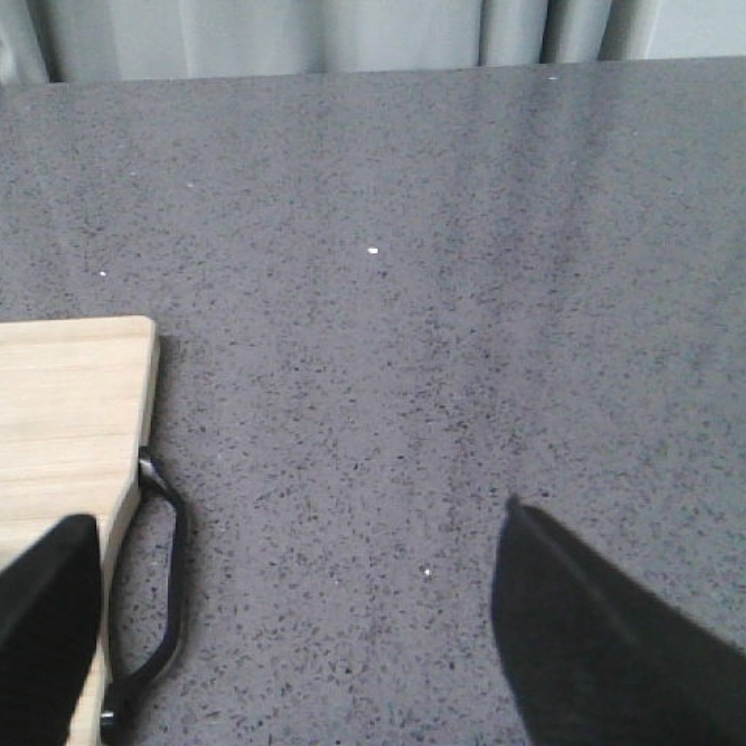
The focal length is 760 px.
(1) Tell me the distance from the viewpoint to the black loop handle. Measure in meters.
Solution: Approximately 0.24m.
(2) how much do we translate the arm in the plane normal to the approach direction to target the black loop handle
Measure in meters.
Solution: 0.06m to the left, 0.11m down.
